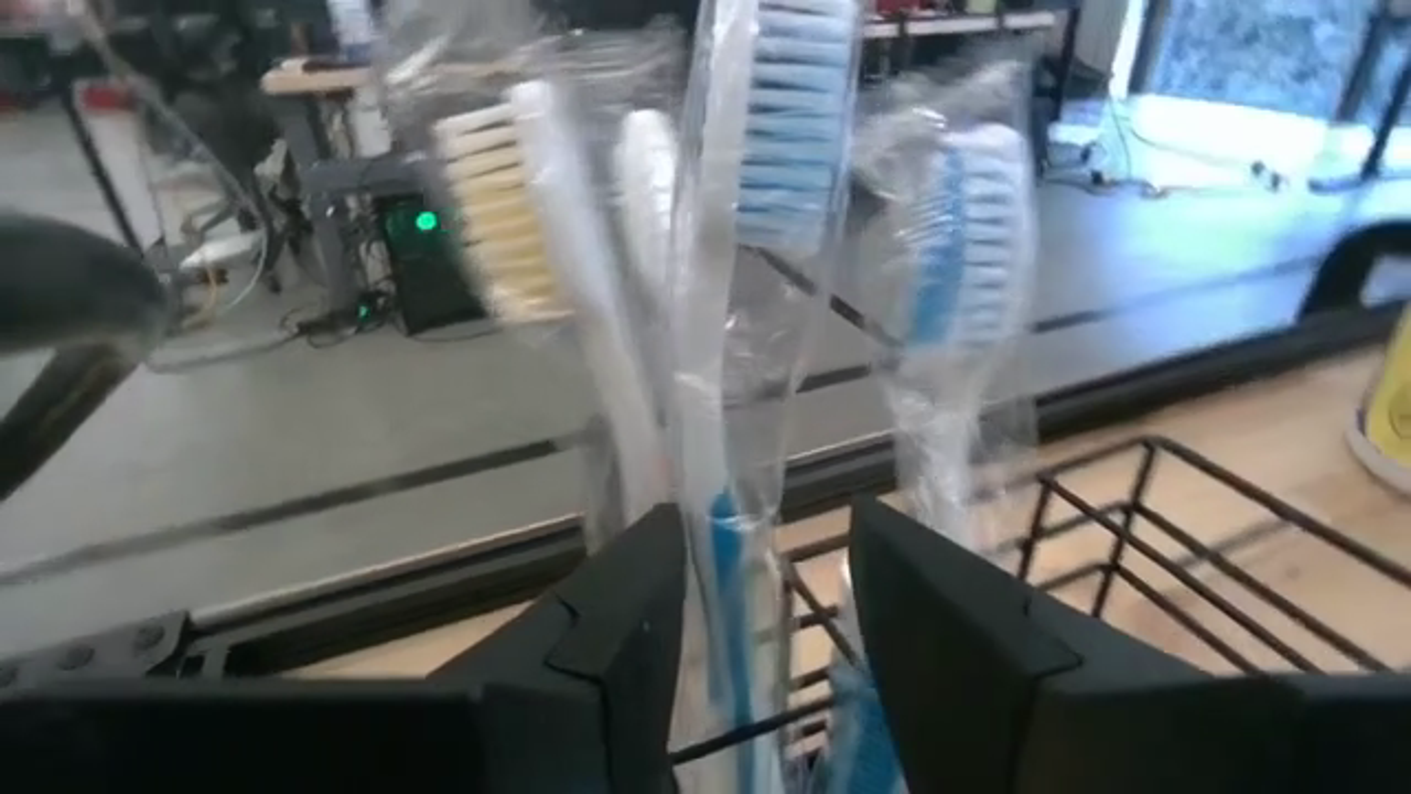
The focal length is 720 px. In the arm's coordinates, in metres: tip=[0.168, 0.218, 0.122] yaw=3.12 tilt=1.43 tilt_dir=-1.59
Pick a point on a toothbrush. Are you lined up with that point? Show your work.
Toothbrush: at (508, 146)
Going straight down, the gripper lands at: (774, 564)
Gap right in the image ≈ -0.042 m
Gap up in the image ≈ 0.032 m
Image right, in the arm's axes = (cos(yaw), sin(yaw)) = (cos(3.12), sin(3.12)) = (-1.000, 0.022)
Image up, in the arm's axes = (-sin(yaw), cos(yaw)) = (-0.022, -1.000)
Move = gap right × image right + gap up × image up = -0.042 × (-1.000, 0.022) + 0.032 × (-0.022, -1.000) = (0.041, -0.033) m
New position = tip + move = (0.168, 0.218) + (0.041, -0.033) = (0.209, 0.185) m
Distance to move = √(0.041² + (-0.033)²) = 0.053 m
Lined up (within 0.02 m)? 0.053 ≥ 0.02, so no
